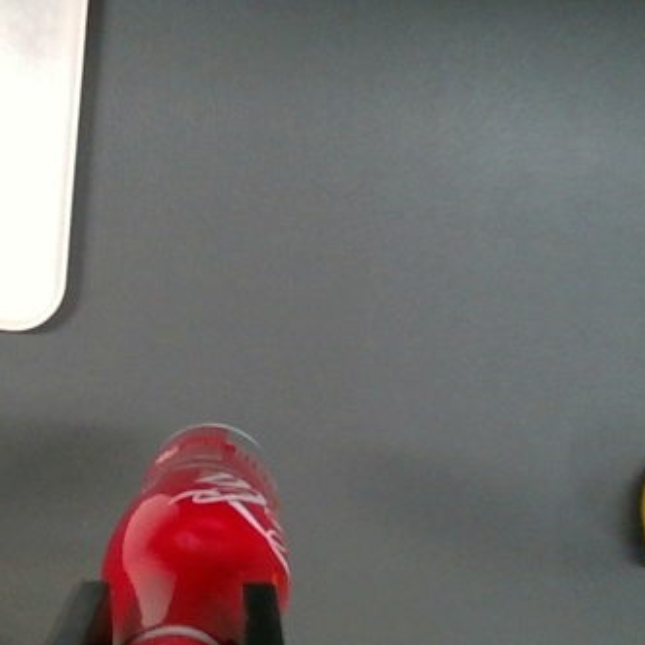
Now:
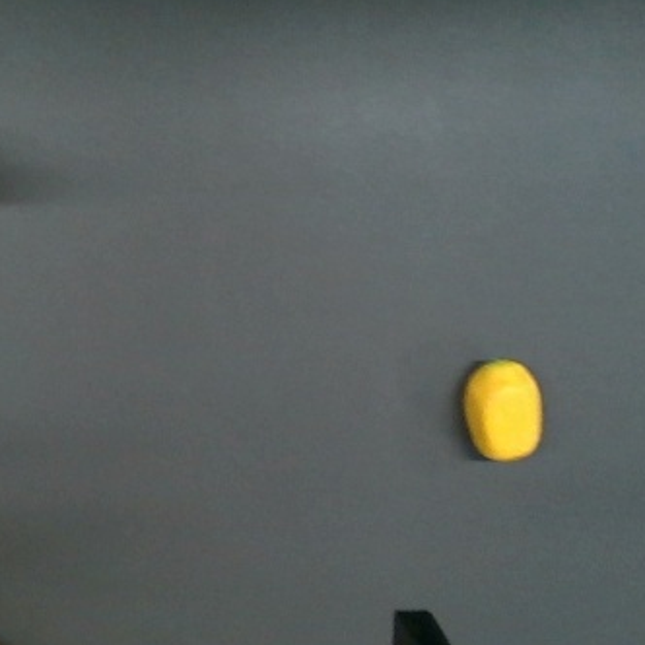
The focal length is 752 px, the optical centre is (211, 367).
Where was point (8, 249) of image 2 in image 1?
[144, 249]
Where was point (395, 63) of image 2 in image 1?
[629, 93]
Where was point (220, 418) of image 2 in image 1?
[355, 477]
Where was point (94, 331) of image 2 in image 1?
[226, 356]
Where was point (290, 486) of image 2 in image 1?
[422, 566]
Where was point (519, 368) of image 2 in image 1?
out of view
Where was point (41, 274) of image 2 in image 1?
[177, 283]
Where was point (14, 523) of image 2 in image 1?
[98, 562]
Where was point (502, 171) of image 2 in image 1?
out of view
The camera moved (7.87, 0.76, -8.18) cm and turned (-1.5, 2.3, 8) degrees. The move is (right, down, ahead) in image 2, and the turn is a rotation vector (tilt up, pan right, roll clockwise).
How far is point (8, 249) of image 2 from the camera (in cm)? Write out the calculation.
Same point in image 1: (144, 249)
Lens distortion: small
With the camera's turn undone = (144, 249) rotated by (1.5, -2.3, -8) degrees = (96, 241)
Shift in x = 96 − 8 = 88 px
Pixels from centre = 96 − 211 = -115 px
Depth = (focal length × move right − pixels from centre × move ahead) / shift = (752 × 7.87 − (-115) × (-8.18)) / 88 = (5918.24 − 940.7) / 88 = 4977.54 / 88 = 56.6 cm
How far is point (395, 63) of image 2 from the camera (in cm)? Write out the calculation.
Same point in image 1: (629, 93)
Lens distortion: small
With the camera's turn undone = (629, 93) rotated by (1.5, -2.3, -8) degrees = (552, 23)
Shift in x = 552 − 395 = 157 px
Pixels from centre = 552 − 211 = 341 px
Depth = (focal length × move right − pixels from centre × move ahead) / shift = (752 × 7.87 − 341 × (-8.18)) / 157 = (5918.24 − (-2789.38)) / 157 = 8707.62 / 157 = 55.5 cm
